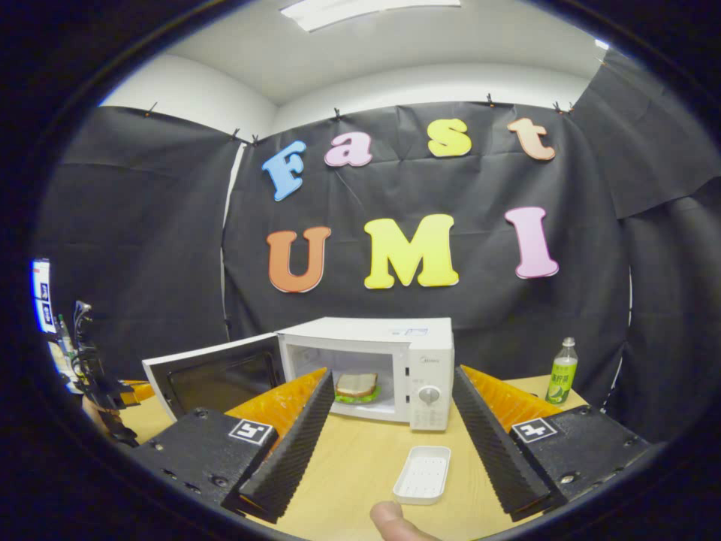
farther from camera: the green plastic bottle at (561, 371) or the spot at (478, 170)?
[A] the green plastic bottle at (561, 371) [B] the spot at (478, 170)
B
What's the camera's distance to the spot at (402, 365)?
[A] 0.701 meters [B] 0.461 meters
B
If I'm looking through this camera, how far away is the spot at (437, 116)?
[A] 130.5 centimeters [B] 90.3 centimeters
B
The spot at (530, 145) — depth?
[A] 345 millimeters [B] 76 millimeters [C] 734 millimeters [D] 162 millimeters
C
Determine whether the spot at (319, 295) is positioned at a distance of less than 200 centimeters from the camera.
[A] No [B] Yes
B
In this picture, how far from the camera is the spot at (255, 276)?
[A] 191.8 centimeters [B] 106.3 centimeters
B
